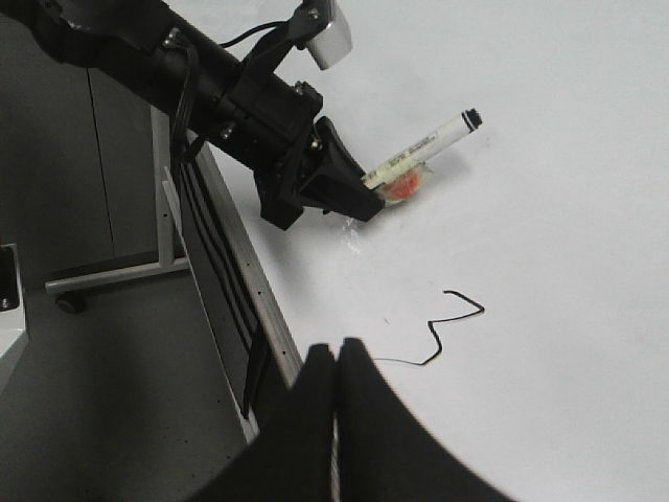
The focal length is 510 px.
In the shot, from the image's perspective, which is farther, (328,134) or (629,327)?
(328,134)

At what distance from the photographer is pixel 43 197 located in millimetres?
1071

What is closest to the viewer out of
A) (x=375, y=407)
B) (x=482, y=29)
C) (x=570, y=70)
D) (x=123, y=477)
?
(x=375, y=407)

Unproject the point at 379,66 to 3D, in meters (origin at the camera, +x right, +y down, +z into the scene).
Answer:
(0.038, -0.162, 0.479)

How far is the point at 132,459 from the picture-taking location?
110.6 centimetres

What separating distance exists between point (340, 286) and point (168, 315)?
0.987 metres

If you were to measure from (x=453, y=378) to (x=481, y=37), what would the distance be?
10.99 inches

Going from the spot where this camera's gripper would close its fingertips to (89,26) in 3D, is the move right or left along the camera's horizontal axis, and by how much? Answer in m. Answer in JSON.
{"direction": "left", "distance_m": 0.139}

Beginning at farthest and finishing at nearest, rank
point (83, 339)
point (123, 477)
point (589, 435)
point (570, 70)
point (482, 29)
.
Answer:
point (83, 339), point (123, 477), point (482, 29), point (570, 70), point (589, 435)

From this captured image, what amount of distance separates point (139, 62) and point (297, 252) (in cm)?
20.4

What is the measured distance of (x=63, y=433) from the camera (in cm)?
113.0

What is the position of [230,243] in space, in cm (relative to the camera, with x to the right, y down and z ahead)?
(-10.2, 0.3, 48.3)

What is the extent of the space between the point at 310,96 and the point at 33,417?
1145 millimetres

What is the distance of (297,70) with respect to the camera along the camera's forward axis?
53.5 centimetres

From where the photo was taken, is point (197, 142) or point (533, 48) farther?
point (533, 48)

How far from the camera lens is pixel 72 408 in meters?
1.163

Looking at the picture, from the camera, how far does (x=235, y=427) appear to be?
1.152m

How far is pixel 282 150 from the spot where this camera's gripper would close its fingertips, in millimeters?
240

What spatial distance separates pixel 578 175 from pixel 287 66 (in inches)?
12.71

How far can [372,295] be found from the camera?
40.1 centimetres

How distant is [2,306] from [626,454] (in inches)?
20.42

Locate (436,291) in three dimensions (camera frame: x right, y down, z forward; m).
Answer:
(0.072, 0.038, 0.376)

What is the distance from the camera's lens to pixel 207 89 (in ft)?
1.031

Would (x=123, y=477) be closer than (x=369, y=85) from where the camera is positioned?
No

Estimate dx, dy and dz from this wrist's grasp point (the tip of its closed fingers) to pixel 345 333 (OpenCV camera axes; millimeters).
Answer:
(5, 41, 284)

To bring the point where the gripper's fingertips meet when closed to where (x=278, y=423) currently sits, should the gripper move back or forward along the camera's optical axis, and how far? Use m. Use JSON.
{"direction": "back", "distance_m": 0.038}

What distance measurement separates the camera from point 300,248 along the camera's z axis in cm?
45.0
